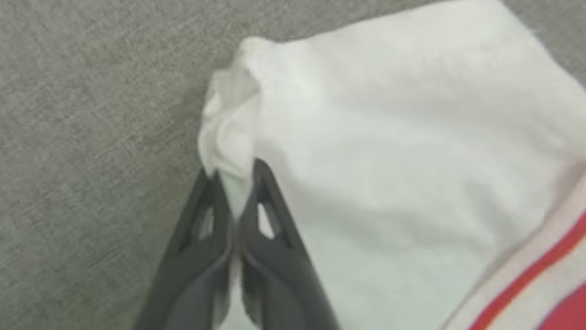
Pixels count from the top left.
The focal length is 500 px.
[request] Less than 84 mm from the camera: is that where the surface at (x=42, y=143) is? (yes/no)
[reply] no
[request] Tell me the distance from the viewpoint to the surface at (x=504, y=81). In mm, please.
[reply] 131 mm
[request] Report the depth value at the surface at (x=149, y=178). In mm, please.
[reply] 128 mm
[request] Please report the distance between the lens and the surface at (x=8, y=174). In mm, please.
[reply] 124 mm
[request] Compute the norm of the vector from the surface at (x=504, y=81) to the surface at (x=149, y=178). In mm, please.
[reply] 93 mm
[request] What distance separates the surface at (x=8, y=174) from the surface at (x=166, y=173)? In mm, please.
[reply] 43 mm
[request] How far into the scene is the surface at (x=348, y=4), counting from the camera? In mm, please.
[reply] 139 mm
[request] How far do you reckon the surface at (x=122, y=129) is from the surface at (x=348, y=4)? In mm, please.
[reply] 71 mm
